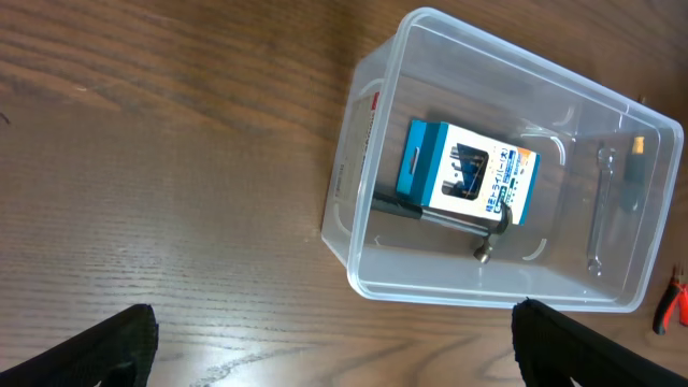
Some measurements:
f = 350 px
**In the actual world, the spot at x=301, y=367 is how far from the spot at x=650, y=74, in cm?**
55.9 cm

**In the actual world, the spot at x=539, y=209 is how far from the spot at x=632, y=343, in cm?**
30.5 cm

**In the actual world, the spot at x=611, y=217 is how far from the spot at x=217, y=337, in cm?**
40.3 cm

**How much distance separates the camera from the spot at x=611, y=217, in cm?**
36.4 cm

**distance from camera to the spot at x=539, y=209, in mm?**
406 mm

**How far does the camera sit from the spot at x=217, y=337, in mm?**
286 mm

